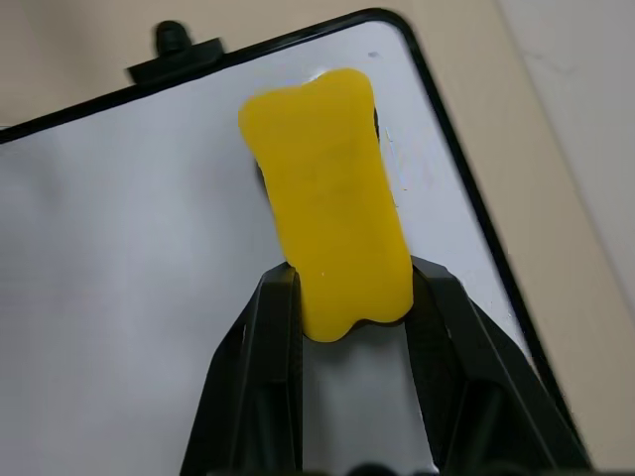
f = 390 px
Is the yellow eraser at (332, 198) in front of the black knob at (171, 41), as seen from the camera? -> yes
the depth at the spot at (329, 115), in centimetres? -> 9 centimetres
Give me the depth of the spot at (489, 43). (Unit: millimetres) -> 133 millimetres
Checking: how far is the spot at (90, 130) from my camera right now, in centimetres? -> 13 centimetres
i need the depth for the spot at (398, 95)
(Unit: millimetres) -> 124 millimetres
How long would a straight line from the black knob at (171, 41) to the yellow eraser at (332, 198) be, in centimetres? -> 8 centimetres
